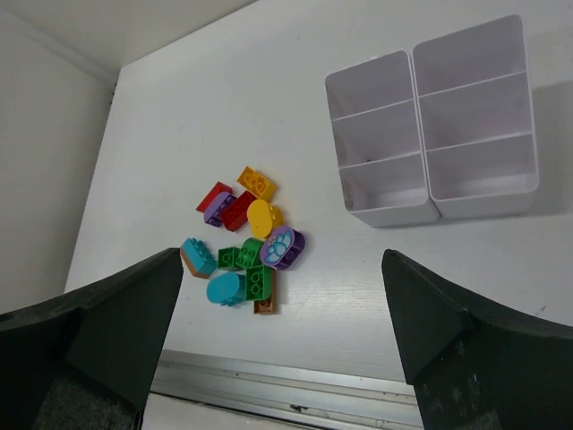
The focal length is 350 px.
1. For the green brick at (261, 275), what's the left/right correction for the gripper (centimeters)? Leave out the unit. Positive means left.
+4.1
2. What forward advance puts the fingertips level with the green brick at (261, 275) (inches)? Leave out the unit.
6.6
